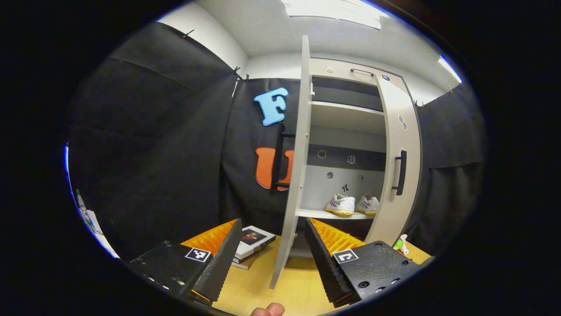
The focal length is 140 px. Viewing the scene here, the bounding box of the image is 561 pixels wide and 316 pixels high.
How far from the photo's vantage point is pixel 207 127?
2.557 ft

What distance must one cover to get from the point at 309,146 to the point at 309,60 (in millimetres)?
529

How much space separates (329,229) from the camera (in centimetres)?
11.6

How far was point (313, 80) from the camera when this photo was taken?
50.4cm

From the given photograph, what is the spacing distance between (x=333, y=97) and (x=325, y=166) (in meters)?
0.411

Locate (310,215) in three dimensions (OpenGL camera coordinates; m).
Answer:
(0.108, -0.218, -0.441)

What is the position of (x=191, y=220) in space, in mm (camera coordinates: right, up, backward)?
(-554, -427, -673)

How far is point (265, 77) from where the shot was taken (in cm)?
108.5

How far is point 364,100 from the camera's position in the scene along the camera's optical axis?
0.555 m

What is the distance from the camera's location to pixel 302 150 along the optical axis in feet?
0.637

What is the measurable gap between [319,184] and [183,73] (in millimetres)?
1084

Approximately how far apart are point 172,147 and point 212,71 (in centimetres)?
65.5

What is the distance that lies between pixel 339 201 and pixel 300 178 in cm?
32.7

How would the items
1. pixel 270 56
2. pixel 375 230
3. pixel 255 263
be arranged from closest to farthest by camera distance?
pixel 375 230 → pixel 255 263 → pixel 270 56

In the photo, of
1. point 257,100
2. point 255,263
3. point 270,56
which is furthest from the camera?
point 270,56

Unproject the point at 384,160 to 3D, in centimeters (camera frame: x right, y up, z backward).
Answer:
(59.2, -0.2, -62.8)

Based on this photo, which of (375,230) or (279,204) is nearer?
(375,230)

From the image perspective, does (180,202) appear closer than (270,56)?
Yes

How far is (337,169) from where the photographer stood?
680 millimetres

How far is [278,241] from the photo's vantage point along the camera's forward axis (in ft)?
2.309

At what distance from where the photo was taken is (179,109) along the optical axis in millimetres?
585

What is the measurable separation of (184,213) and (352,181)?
98.6 centimetres

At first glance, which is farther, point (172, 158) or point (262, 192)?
point (262, 192)
